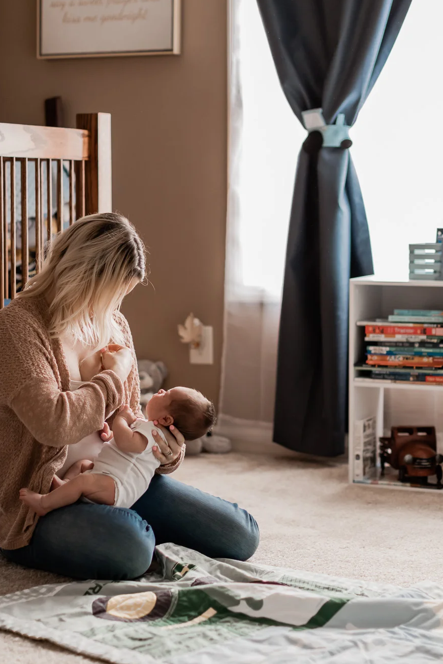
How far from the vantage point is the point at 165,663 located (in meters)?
1.67

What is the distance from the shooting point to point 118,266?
2027 millimetres

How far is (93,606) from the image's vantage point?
189 centimetres

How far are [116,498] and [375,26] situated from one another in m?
1.75

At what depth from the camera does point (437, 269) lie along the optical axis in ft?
9.71

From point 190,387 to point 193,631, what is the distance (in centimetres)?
184

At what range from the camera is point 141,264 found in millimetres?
2083

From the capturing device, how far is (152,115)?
3.54 m

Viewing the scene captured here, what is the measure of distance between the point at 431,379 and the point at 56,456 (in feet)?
4.13

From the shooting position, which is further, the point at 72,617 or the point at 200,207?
the point at 200,207

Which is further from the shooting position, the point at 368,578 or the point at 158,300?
the point at 158,300

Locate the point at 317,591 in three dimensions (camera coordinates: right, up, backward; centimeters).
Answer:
(18, -48, -196)

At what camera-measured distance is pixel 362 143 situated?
3282mm

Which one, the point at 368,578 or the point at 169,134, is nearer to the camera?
the point at 368,578

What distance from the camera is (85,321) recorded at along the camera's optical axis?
211 centimetres

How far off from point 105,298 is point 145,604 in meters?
0.58

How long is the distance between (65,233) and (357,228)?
4.54 feet

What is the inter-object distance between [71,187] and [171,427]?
87 cm

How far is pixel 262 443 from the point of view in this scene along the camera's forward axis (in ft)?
11.4

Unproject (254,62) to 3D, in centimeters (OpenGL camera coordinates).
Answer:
(11, 90, -340)

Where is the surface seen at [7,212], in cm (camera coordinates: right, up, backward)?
(-59, 33, -285)
